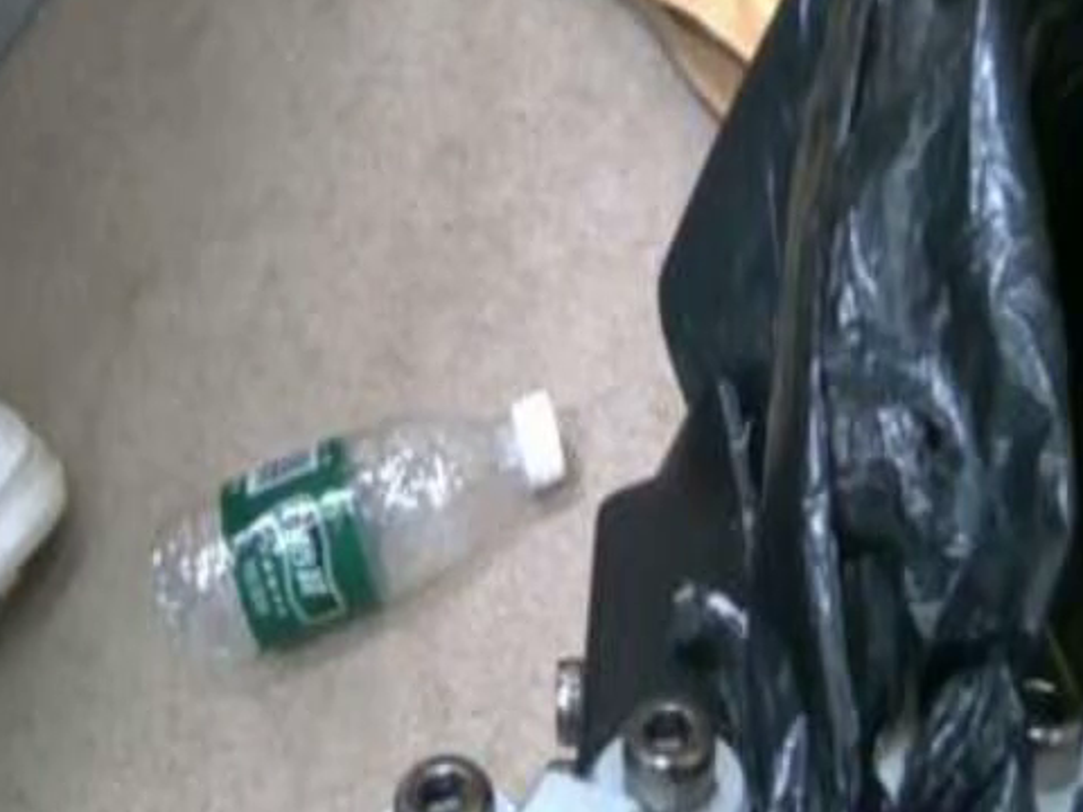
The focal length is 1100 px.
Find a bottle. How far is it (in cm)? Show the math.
Location: (337, 528)
Edges: (159, 606), (561, 432)
Size in the image = √((561 - 159)² + (606 - 432)²) = 438 px
Real size ≈ 17.8 cm
Distance from the camera = focal length × real size / size in the image = 1100 × 17.8 / 438 = 44.7 cm
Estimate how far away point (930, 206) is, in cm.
10.7
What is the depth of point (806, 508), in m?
0.104
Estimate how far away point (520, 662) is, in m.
0.479
